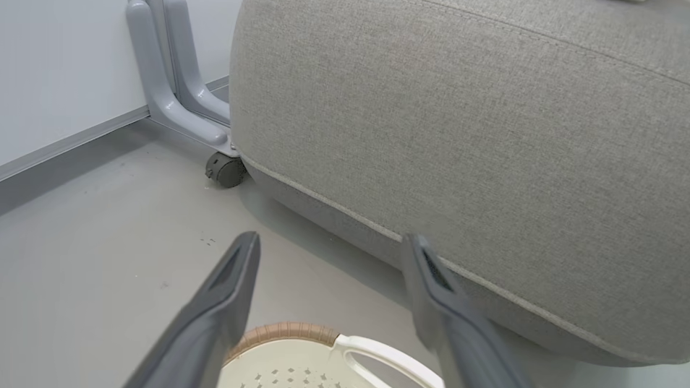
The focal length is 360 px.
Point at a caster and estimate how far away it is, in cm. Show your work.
Pixel: (226, 168)
Edge pixels: (209, 159), (242, 181)
Size in pixels = sqrt((242 - 209)**2 + (181 - 159)**2) = 40 px
Actual size ~ 6.0 cm
Distance from the camera = focal length * actual size / size in pixels = 360 * 6.0 / 40 = 54.0 cm
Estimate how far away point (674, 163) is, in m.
0.222
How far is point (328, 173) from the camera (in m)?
0.373
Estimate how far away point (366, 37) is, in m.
0.295
